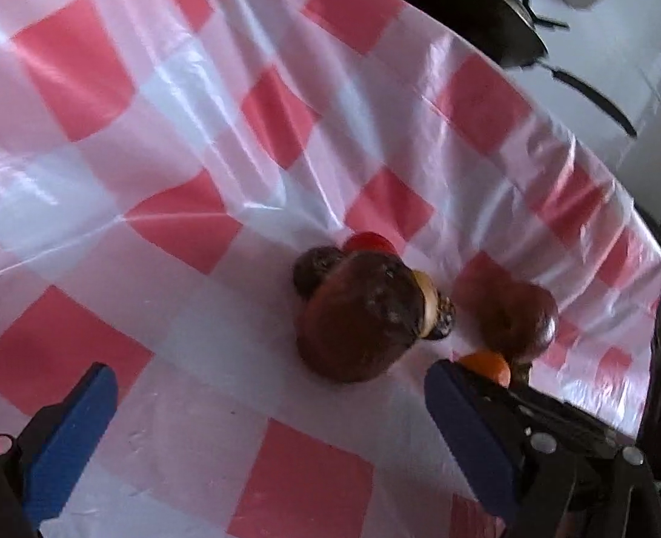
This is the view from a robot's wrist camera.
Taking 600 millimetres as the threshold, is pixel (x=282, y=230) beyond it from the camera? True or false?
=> false
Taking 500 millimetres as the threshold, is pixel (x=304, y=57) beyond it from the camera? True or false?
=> false
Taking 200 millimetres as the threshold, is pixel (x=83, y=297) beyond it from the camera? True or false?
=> false
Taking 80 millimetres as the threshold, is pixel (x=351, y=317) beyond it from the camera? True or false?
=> true
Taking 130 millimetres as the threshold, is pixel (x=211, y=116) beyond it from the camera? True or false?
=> true
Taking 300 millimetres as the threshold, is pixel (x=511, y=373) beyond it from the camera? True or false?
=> false
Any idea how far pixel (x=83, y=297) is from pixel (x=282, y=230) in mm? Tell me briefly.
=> Roughly 137 millimetres in a straight line.
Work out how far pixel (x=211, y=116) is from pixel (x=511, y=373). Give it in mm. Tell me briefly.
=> 267 millimetres or so.
